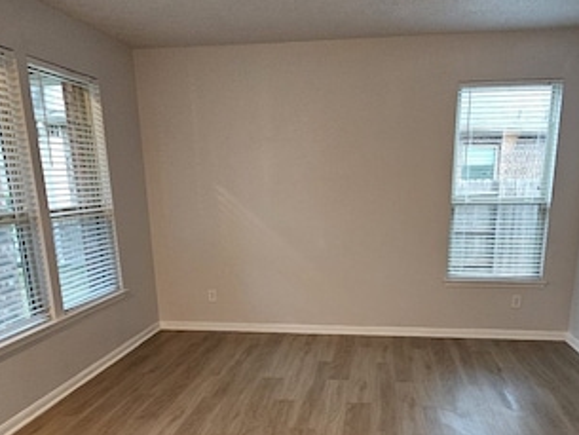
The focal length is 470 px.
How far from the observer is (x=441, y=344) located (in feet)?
13.2

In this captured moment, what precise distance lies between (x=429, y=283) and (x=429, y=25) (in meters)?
2.08

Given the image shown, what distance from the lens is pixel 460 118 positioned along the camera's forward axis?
4137mm

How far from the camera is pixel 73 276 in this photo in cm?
349

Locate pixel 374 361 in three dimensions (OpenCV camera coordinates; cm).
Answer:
(70, 118, 366)

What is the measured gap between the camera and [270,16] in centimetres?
365

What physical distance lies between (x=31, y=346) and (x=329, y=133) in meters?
2.84

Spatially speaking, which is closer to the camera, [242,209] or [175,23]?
[175,23]

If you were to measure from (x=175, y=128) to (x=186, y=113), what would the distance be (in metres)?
0.17

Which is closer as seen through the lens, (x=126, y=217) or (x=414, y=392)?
(x=414, y=392)

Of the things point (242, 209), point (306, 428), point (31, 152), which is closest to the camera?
point (306, 428)

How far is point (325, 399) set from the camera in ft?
9.80

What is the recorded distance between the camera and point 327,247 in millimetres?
4406

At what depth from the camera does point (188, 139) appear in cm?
455

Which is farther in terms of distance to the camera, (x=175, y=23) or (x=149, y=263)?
(x=149, y=263)

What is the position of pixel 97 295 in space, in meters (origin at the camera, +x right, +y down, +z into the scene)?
(-1.50, 0.65, 3.76)

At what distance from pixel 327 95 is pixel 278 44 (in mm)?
589

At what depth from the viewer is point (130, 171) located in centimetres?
434

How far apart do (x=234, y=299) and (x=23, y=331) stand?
6.72 feet

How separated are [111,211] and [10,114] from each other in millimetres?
1145

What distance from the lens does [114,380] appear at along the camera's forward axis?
3.42 meters

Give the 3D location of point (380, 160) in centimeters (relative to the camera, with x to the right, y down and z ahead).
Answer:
(81, -45, 425)

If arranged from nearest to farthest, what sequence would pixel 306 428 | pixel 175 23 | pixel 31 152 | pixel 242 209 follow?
pixel 306 428 < pixel 31 152 < pixel 175 23 < pixel 242 209
